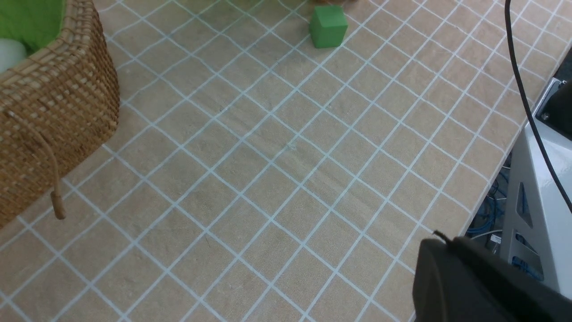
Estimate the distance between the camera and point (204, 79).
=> Around 48.2 cm.
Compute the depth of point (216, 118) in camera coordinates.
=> Around 45.6 cm.
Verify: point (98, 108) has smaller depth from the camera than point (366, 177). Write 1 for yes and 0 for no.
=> 1
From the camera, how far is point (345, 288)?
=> Around 38.0 cm.
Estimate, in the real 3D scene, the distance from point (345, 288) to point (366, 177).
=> Around 12.6 cm.
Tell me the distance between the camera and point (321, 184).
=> Around 43.2 cm.
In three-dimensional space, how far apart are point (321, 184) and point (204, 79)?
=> Around 19.0 cm.
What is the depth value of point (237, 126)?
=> Around 45.5 cm.
